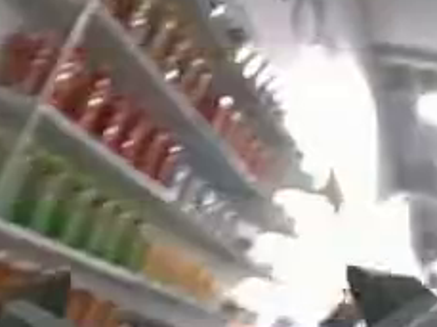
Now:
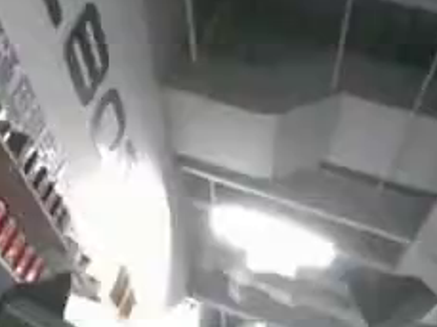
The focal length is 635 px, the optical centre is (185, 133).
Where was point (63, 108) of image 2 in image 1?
[264, 4]
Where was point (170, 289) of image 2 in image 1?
[379, 185]
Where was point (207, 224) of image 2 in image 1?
[413, 115]
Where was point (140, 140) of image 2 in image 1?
[339, 32]
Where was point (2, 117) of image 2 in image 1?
[222, 12]
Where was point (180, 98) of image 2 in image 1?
out of view
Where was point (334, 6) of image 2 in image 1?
out of view
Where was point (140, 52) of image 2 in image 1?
out of view
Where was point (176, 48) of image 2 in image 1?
out of view
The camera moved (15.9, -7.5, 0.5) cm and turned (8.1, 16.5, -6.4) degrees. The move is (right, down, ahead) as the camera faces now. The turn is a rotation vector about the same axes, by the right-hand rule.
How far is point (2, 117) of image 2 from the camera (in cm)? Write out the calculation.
Match in image 1: (222, 12)
Lens distortion: small
With the camera's turn undone = (222, 12) rotated by (-8.1, -16.5, 6.4) degrees = (46, 96)
Parallax in x = 46 − 2 = 44 px
Pixels from centre = 46 − 185 = -139 px
Depth = (focal length × move right − pixels from centre × move ahead) ÷ parallax = (635 × 15.9 − (-139) × 0.5) ÷ 44 = (10096.5 − (-69.5)) ÷ 44 = 10166 ÷ 44 = 231.0 cm
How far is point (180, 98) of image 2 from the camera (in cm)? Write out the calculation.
Match in image 1: out of view, so can't triangulate
Depth by eye ≈ 518.5 cm
